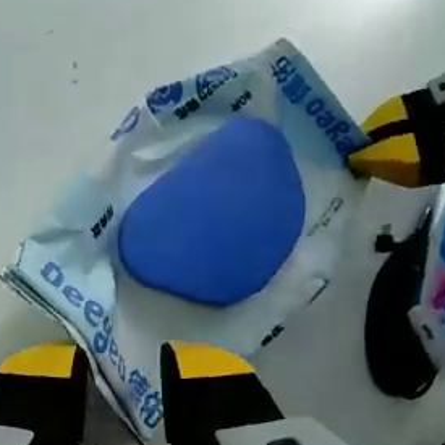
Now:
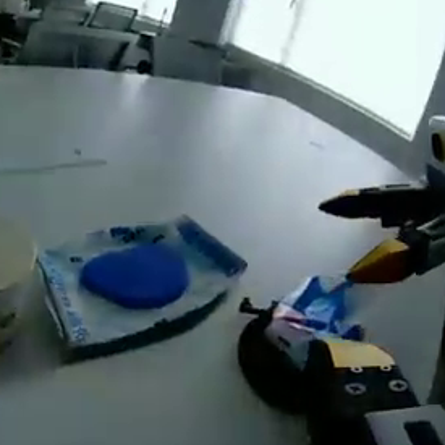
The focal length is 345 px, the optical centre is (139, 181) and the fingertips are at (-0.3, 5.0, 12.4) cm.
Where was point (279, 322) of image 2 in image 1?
[424, 302]
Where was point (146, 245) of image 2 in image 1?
[223, 121]
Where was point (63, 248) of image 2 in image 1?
[74, 202]
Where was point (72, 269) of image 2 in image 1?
[100, 256]
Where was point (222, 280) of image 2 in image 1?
[347, 192]
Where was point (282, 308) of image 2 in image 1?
[431, 263]
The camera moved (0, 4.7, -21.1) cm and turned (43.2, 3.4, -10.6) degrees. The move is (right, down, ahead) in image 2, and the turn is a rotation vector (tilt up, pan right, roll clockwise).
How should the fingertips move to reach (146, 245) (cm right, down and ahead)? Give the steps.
In image 1: (223, 121)
Lens distortion: small
Without the rotation = (223, 121) rotated by (-43.2, -3.4, 10.6) degrees = (198, 425)
Parallax in y = 425 - 245 = 180 px
Pixels from centre = 425 - 181 = 244 px
Depth = (focal length * move down - pixels from centre * move ahead) / parallax = (345 * 4.7 - 244 * (-21.1)) / 180 = (1621.5 - (-5148.4)) / 180 = 6769.9 / 180 = 37.6 cm
Right of the camera = (x - centre x) * depth / focal length = (146 - 139) * 37.6 / 345 = 0.8 cm
Down from the camera = (y - centre y) * depth / focal length = (245 - 181) * 37.6 / 345 = 7.0 cm
From the fingertips = (right, down, depth) - fingertips = (0.8, 7.0, 37.6) - (-0.3, 5.0, 12.4) = (1.1, 2.0, 25.2) cm
Between the fingers? no
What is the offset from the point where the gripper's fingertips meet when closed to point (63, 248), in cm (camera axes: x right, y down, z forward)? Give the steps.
In image 1: (74, 202)
Lens distortion: small
Without the rotation = (74, 202) rotated by (-43.2, -3.4, 10.6) degrees = (-18, 523)
Parallax in y = 523 - 248 = 275 px
Pixels from centre = 523 - 181 = 342 px
Depth = (focal length * move down - pixels from centre * move ahead) / parallax = (345 * 4.7 - 342 * (-21.1)) / 275 = (1621.5 - (-7216.2)) / 275 = 8837.7 / 275 = 32.1 cm
Right of the camera ~ -7.2 cm
Down from the camera ~ 6.4 cm
From the fingertips = (right, down, depth) - fingertips = (-7.2, 6.4, 32.1) - (-0.3, 5.0, 12.4) = (-6.9, 1.4, 19.7) cm
Between the fingers? no
